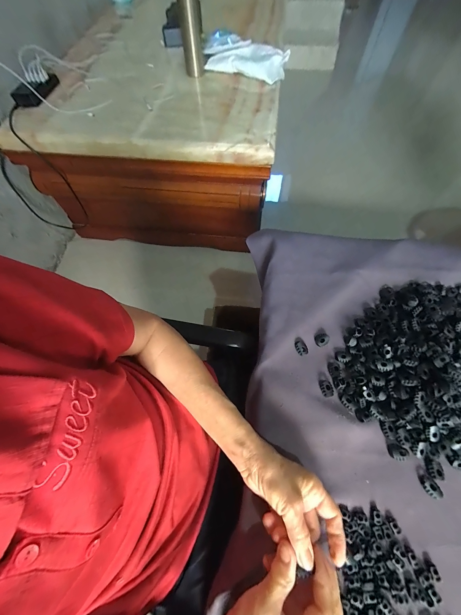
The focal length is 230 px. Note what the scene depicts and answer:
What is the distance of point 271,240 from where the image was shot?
18.72 inches

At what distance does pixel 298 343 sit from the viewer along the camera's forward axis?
37.0 cm

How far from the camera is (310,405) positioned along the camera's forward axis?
33.0cm

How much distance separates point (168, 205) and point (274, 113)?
1.574ft

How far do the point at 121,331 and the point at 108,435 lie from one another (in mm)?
103

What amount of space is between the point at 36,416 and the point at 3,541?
2.89 inches

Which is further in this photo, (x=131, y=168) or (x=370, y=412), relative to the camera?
(x=131, y=168)

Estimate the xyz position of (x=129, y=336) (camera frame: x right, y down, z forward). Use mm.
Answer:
(-116, 34, 271)

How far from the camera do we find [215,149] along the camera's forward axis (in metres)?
0.693

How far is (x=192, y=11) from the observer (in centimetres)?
76.8

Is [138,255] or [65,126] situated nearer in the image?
[65,126]

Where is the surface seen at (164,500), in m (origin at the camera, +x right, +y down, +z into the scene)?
(-0.078, 0.226, 0.275)

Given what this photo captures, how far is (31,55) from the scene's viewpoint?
86.9 centimetres

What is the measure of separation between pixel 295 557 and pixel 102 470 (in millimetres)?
204

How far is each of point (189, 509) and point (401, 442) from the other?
29.4 centimetres

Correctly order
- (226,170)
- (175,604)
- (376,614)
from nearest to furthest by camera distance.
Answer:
(376,614) → (175,604) → (226,170)

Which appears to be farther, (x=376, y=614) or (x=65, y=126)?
(x=65, y=126)

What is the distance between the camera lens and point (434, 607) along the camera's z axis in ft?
0.818

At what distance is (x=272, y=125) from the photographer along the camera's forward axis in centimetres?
72.3

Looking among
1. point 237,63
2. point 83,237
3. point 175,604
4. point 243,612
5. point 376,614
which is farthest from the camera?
point 83,237

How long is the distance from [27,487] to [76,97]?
1.224 metres

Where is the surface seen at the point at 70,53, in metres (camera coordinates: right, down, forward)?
(-0.713, -1.128, 1.044)

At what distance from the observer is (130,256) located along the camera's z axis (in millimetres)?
1224
